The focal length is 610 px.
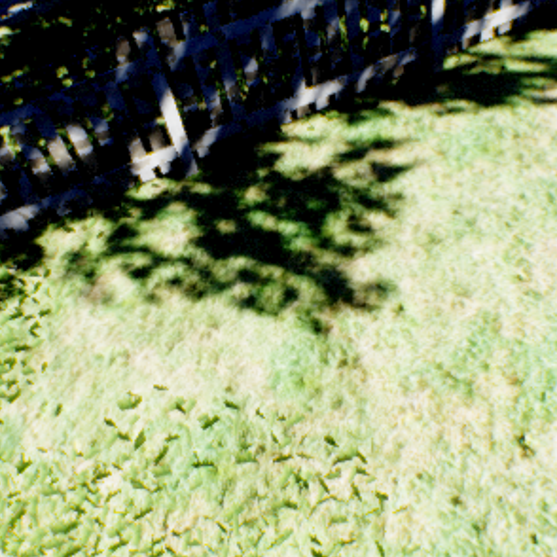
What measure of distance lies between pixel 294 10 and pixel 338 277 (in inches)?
89.6

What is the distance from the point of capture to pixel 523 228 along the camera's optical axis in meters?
4.14

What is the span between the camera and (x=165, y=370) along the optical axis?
152 inches

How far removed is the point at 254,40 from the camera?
6.75 m

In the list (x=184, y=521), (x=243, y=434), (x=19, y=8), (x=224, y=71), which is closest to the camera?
(x=184, y=521)

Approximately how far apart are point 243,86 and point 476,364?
405cm

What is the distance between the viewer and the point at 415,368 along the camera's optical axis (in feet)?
11.6

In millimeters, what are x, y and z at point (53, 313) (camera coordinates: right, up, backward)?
(-1682, -261, -4433)

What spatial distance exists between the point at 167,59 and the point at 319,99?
1.49 metres

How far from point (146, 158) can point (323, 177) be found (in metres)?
1.52

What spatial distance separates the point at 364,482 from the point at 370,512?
0.17 m

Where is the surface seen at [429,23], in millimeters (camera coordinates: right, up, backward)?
(1320, 2259, -5423)

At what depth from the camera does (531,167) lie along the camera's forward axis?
4.55 meters

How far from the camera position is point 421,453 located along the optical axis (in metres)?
3.17

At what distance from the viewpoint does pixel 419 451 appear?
3.18m

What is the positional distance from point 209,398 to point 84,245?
2022 millimetres

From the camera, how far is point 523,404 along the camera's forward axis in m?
3.26

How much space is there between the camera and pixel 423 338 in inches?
145

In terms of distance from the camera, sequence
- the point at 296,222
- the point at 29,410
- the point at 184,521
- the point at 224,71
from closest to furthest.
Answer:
the point at 184,521, the point at 29,410, the point at 296,222, the point at 224,71

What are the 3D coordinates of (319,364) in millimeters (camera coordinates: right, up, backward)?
(235, -518, -3675)

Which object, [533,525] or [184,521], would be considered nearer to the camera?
[533,525]

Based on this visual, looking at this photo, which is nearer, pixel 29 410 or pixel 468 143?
pixel 29 410

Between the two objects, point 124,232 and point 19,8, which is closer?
point 124,232
